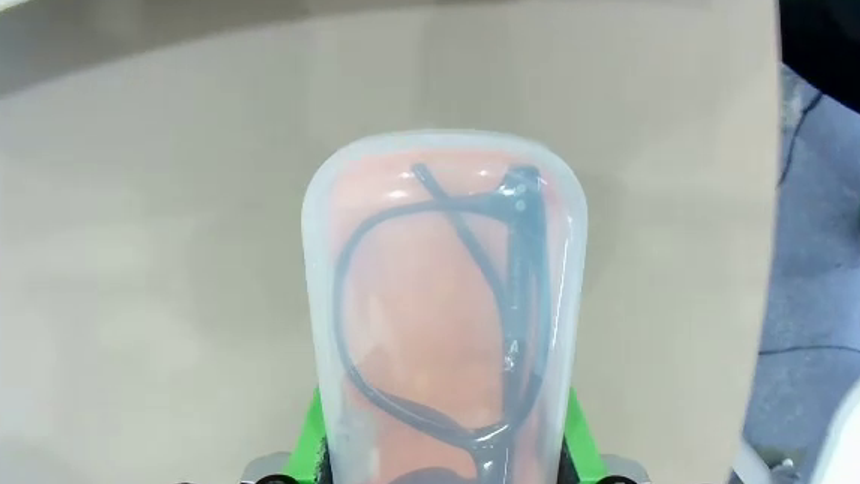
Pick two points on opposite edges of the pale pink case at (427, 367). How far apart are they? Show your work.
Physical size ≈ 5.6 cm
Edge pixels: (318, 371), (572, 364)
Apparent size = √((572 − 318)² + (371 − 364)²) = 254 px
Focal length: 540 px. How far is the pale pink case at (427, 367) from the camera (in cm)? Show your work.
Distance = focal length × physical size / apparent size = 540 × 5.6 / 254 = 11.9 cm
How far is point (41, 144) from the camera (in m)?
0.198
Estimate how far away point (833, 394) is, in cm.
134.5
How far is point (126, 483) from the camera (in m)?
0.269
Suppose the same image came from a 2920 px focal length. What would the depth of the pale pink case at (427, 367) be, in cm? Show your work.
Distance = focal length × physical size / apparent size = 2920 × 5.6 / 254 = 64.4 cm
